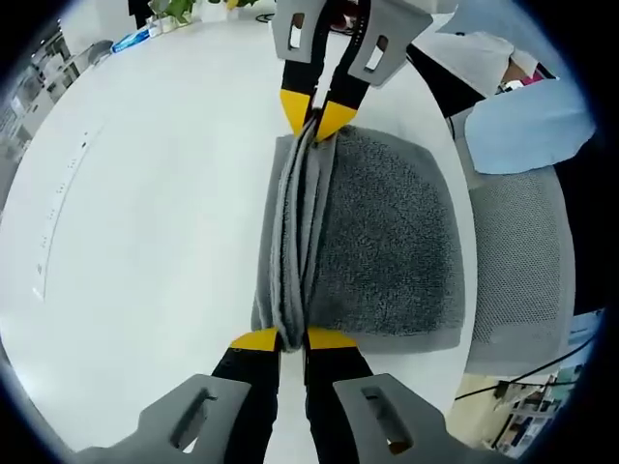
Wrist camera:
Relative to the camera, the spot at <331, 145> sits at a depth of 14.9 cm.
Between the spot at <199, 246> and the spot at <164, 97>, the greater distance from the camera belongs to the spot at <164, 97>.
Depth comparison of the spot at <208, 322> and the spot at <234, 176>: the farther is the spot at <234, 176>.
